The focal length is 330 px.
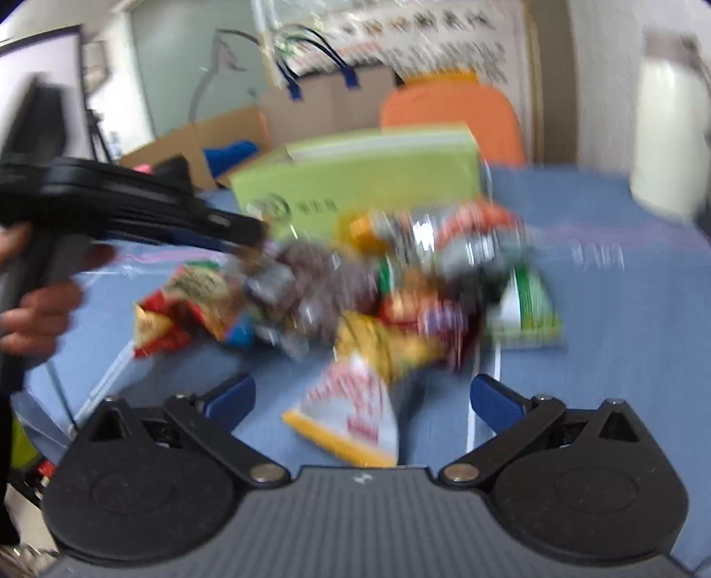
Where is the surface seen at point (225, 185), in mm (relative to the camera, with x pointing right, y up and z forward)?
(-346, 268, 719)

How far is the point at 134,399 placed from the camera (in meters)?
0.21

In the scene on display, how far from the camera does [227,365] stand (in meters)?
0.23

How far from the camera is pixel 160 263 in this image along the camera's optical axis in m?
0.41

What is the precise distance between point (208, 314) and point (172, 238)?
7.8 cm

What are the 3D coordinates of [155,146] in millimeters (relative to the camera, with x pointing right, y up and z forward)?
(-544, 382, 657)

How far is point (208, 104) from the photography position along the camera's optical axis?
119.9 centimetres

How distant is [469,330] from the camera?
188 millimetres

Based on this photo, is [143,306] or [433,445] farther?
[143,306]

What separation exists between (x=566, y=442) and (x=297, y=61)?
51.90 inches

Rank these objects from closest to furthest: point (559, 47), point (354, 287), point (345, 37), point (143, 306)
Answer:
point (354, 287)
point (143, 306)
point (559, 47)
point (345, 37)

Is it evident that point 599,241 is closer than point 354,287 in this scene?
No

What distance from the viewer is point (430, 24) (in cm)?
79.9

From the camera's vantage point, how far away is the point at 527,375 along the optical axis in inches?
6.92

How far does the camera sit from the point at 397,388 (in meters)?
0.15

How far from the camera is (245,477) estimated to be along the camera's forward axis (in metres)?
0.05

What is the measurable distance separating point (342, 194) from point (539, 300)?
0.23m

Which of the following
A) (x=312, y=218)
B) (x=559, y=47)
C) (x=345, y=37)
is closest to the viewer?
(x=312, y=218)

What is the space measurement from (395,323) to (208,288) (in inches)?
6.02

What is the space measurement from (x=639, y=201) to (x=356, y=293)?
1.430 feet

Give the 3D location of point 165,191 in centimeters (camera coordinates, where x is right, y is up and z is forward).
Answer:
(-9.7, 5.0, 13.1)

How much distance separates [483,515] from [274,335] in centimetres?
16.8

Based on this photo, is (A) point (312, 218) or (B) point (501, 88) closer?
(A) point (312, 218)
